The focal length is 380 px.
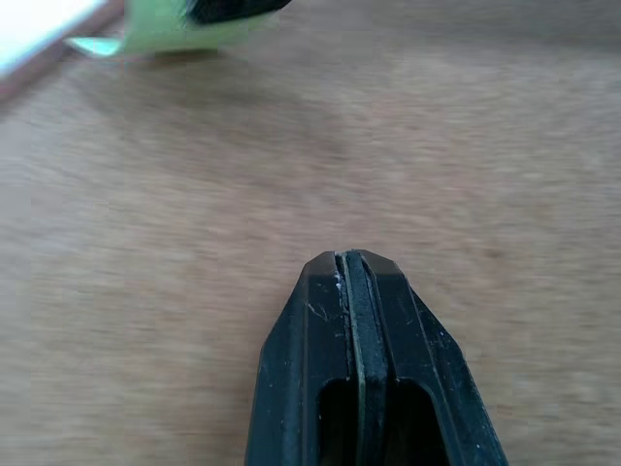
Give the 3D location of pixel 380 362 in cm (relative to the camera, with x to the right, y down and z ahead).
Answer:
(1.1, 2.0, 6.0)

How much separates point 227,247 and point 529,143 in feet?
0.389

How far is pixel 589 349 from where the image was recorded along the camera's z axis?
99 millimetres

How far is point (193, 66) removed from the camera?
0.566 feet

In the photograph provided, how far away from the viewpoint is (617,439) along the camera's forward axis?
0.287ft

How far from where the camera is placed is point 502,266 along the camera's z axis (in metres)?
0.114

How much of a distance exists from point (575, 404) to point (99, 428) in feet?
0.379

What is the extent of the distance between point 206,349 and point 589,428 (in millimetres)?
95

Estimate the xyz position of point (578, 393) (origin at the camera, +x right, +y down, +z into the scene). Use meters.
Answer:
(0.066, 0.039, 0.093)

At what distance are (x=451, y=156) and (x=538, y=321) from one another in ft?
0.213

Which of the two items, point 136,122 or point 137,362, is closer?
point 137,362

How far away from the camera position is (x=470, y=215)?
0.125m

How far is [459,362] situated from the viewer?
6.2cm

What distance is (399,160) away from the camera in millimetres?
139

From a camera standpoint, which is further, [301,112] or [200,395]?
[301,112]

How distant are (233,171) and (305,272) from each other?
0.068 metres

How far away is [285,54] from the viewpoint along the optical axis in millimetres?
177

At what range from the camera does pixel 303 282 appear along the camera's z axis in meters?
0.079

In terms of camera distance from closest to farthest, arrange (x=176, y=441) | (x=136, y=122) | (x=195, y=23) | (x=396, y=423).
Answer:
(x=396, y=423) < (x=176, y=441) < (x=195, y=23) < (x=136, y=122)

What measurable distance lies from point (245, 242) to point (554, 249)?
9.6cm

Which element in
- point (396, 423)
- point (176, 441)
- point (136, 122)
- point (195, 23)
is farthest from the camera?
point (136, 122)

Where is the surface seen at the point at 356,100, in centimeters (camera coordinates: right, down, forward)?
(1.9, -5.6, 15.9)

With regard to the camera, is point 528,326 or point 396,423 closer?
point 396,423
